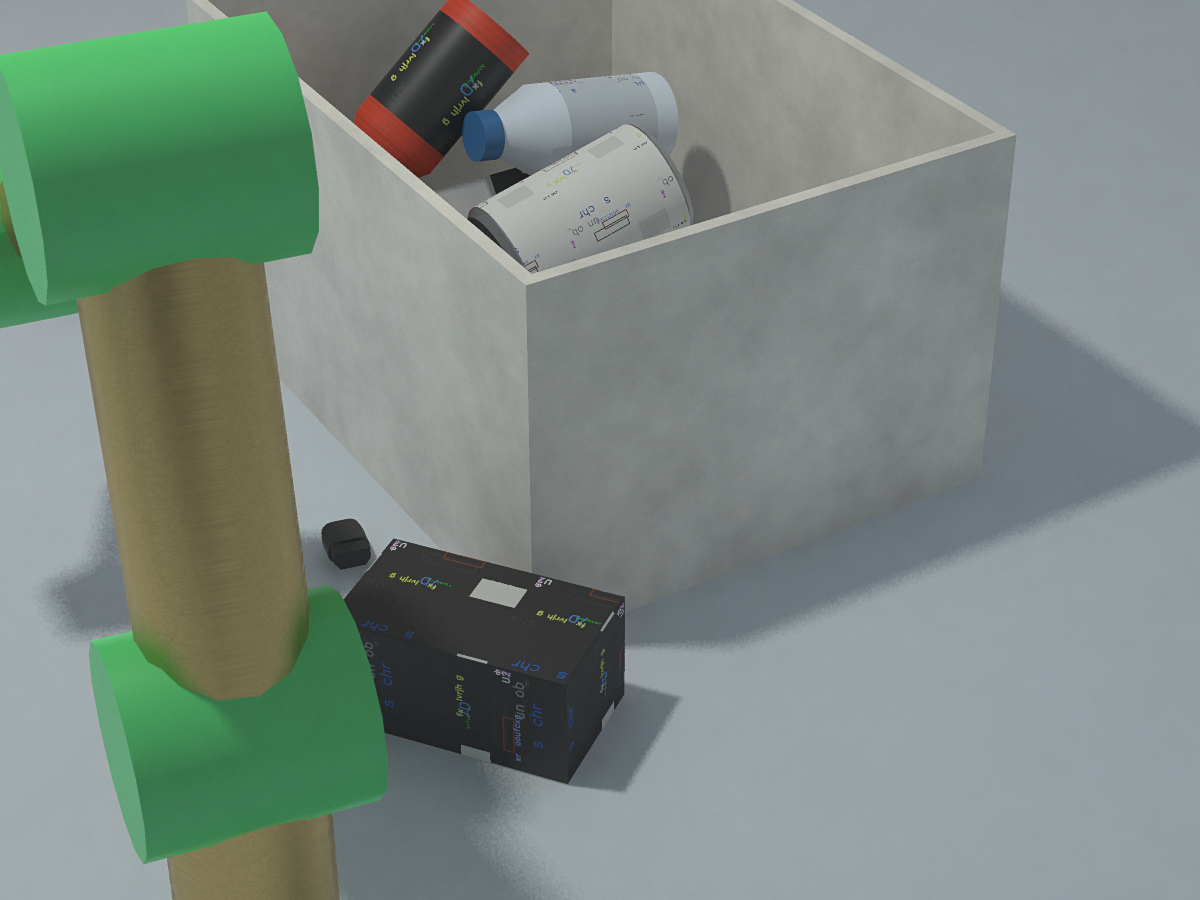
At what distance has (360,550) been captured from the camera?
1329 mm

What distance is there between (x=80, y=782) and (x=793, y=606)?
15.16 inches

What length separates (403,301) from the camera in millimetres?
1291

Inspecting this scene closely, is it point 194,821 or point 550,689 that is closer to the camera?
point 194,821

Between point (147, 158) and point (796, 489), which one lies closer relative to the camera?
point (147, 158)

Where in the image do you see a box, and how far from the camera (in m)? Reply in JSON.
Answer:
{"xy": [490, 657], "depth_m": 1.171}

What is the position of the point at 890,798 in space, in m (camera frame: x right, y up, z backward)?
(0.141, -0.169, -1.183)

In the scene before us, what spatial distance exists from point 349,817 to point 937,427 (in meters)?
0.413

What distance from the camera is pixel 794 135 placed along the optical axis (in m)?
1.457

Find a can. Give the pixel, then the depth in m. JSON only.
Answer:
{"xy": [588, 202], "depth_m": 1.335}

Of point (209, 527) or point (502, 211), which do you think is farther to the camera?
point (502, 211)

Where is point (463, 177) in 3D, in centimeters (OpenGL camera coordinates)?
(-9.0, 18.0, -160.3)

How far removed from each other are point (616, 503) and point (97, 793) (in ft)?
0.981

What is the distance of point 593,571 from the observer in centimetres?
127.6

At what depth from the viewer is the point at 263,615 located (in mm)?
881

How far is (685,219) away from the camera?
53.54 inches

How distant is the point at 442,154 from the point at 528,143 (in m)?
0.056

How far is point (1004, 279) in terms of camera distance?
1597 millimetres

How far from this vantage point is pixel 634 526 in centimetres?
127.6
